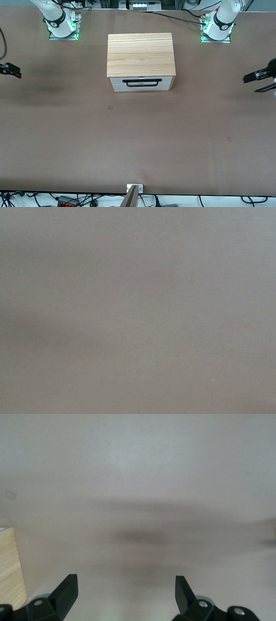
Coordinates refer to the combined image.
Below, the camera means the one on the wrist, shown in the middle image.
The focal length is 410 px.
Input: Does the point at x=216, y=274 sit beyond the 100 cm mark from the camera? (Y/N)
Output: N
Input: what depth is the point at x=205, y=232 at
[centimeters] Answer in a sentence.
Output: From the viewpoint of this photo, the point at x=205, y=232 is 48.9 cm away.
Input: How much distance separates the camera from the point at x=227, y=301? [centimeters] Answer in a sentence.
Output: Looking through the camera, the point at x=227, y=301 is about 50.9 cm away.
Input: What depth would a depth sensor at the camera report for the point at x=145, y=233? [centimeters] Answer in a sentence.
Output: From the viewpoint of this photo, the point at x=145, y=233 is 49.1 cm away.
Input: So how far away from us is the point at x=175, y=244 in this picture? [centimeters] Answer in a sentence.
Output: The point at x=175, y=244 lies at roughly 49.3 cm from the camera.
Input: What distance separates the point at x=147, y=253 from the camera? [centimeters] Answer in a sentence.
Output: Seen from the camera, the point at x=147, y=253 lies at a depth of 49.6 cm.
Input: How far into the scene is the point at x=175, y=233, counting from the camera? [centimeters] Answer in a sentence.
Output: The depth of the point at x=175, y=233 is 49.0 cm.
